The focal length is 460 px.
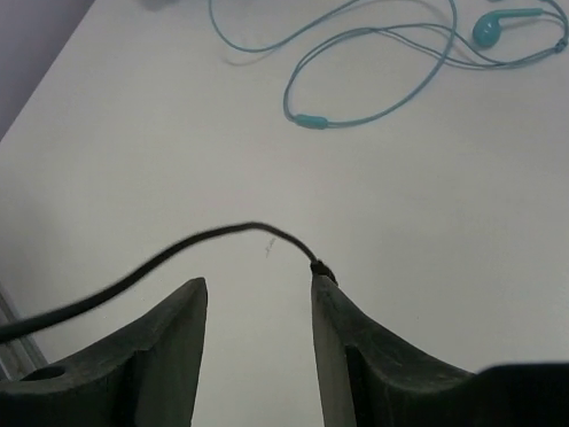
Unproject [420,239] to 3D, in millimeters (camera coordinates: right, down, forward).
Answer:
(76, 15, 254)

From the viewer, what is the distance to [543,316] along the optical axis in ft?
0.697

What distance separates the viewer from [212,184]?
13.64 inches

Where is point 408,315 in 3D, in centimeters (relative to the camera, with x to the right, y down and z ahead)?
(6.6, 5.4, 24.2)

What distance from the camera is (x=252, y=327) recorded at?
0.284 metres

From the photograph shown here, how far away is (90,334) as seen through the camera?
13.84 inches

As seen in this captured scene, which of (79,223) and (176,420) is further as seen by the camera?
(79,223)

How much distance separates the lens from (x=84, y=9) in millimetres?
614

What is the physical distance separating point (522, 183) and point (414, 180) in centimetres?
5.7

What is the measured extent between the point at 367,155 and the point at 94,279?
24.4 centimetres

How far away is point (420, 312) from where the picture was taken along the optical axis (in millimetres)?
239

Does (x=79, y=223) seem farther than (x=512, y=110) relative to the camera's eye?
Yes

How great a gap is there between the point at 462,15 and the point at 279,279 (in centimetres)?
20.5

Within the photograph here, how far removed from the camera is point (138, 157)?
40.3cm

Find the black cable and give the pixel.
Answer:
(169, 251)

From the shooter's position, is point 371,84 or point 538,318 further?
point 371,84

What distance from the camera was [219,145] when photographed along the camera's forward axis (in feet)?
1.177

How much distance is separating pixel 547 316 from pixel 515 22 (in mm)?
175
